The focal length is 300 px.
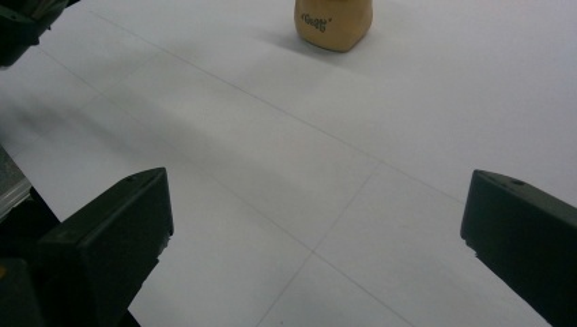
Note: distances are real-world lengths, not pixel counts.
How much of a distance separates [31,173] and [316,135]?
0.28 metres

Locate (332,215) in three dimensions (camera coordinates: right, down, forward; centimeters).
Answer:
(3.3, 3.9, 22.1)

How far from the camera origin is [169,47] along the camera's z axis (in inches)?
14.73

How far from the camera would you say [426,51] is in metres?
0.30

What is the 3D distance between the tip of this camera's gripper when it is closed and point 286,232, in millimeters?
116

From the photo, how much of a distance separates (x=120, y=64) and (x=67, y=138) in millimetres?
116

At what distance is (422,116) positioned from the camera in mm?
260

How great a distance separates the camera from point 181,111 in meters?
0.30

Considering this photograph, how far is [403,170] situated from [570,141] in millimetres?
130

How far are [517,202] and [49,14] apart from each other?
12.09 inches

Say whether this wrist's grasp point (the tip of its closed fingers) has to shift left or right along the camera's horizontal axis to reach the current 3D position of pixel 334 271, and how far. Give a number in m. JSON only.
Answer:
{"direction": "right", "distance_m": 0.022}

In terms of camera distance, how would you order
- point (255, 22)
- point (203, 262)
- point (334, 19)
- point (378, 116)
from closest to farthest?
1. point (203, 262)
2. point (378, 116)
3. point (334, 19)
4. point (255, 22)

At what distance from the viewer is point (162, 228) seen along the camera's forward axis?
85 mm

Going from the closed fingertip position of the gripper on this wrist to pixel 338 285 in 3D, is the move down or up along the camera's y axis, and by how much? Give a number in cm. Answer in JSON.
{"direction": "down", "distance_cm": 7.4}

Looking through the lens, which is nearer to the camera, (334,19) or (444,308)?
(444,308)

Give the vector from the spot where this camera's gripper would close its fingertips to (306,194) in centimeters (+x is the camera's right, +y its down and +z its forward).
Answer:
(0.6, 1.8, 12.1)

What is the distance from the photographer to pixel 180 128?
0.957 ft

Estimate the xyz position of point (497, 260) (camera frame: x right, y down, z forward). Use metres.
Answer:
(0.058, 0.027, 0.082)

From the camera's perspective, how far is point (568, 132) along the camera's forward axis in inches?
9.13

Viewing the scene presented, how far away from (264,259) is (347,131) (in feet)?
0.42

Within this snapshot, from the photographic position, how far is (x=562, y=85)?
258 millimetres

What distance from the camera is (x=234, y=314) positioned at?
19.2cm

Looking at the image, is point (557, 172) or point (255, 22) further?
point (255, 22)

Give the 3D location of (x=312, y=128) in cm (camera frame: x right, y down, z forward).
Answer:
(2.2, -3.1, 26.9)

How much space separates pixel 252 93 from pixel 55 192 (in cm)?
20.5

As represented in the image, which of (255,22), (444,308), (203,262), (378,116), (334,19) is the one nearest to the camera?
(444,308)

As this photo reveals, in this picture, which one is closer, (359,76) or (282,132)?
(282,132)
